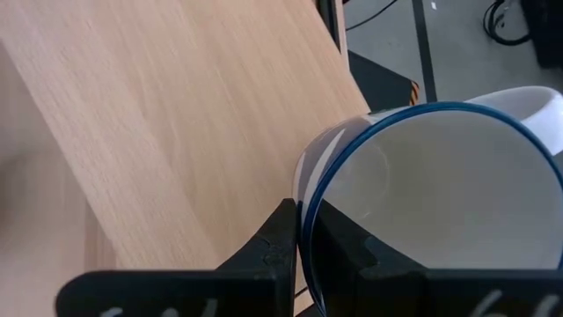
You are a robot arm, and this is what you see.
What depth does the camera see the blue-patterned white mug near (x=441, y=202) at? Answer in cm. Round it.
13
What depth does the camera see point (x=282, y=222) at? Answer in cm. Round it.
8
What depth does the camera see point (x=130, y=167) at? Answer in cm. Round it.
17
What depth does the camera see point (x=363, y=193) at? Answer in cm. Round it.
14
What depth does the camera see point (x=521, y=202) at? Answer in cm. Round it.
11
